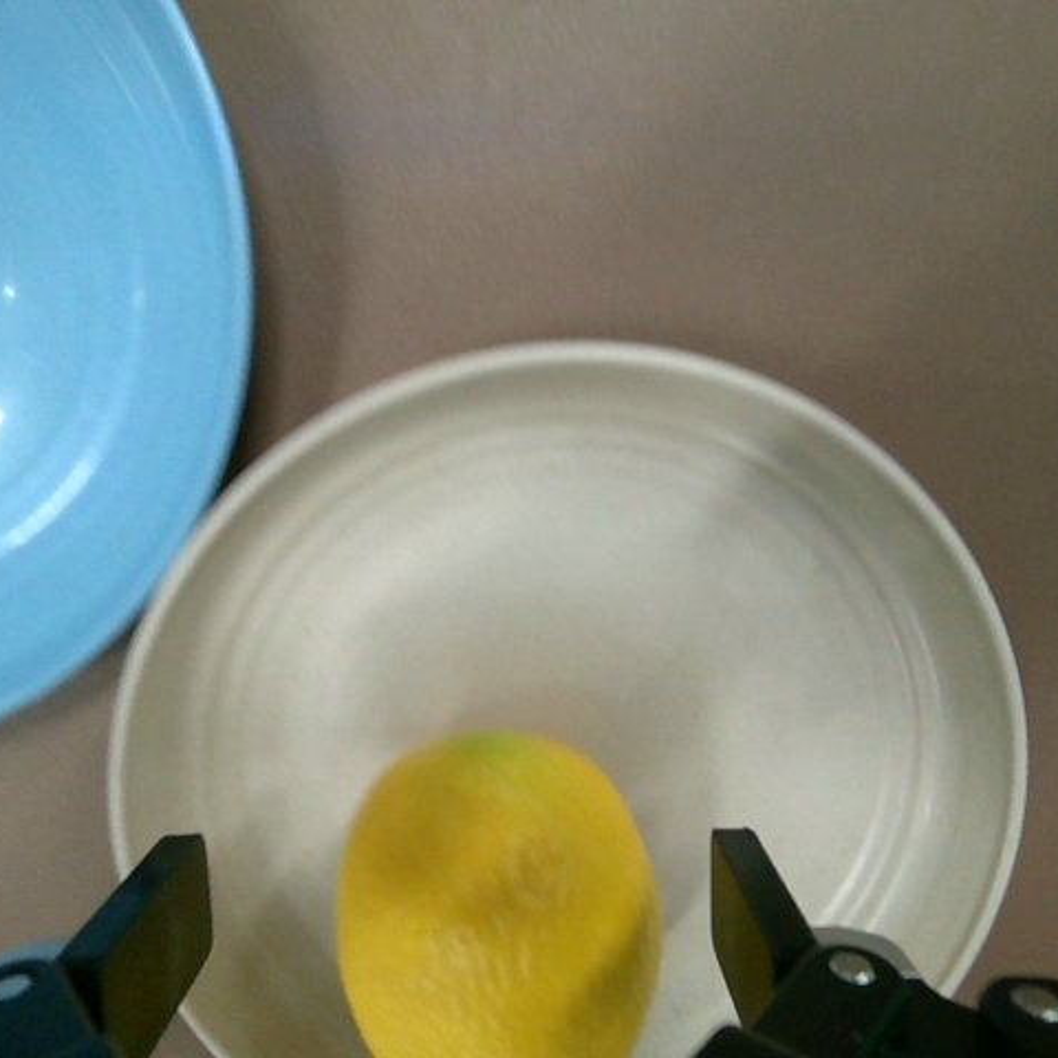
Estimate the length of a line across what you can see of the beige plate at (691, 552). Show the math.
True span: about 17.9 cm
Edge pixels: (117, 699), (1021, 699)
Span in pixels = 1021 - 117 = 904 px
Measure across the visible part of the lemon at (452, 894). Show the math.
True span: about 5.9 cm
Edge pixels: (338, 894), (657, 894)
Span in pixels = 657 - 338 = 319 px
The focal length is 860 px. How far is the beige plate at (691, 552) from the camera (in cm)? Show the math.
Distance = focal length * true span / span in pixels = 860 * 17.9 / 904 = 17.0 cm
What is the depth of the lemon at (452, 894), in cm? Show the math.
Distance = focal length * true span / span in pixels = 860 * 5.9 / 319 = 15.9 cm
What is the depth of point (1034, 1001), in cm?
9.5
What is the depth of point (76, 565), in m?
0.171
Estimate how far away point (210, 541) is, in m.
0.156
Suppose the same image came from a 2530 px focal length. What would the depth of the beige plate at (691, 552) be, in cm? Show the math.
Distance = focal length * true span / span in pixels = 2530 * 17.9 / 904 = 50.1 cm
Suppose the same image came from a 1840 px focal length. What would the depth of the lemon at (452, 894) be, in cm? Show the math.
Distance = focal length * true span / span in pixels = 1840 * 5.9 / 319 = 34.0 cm
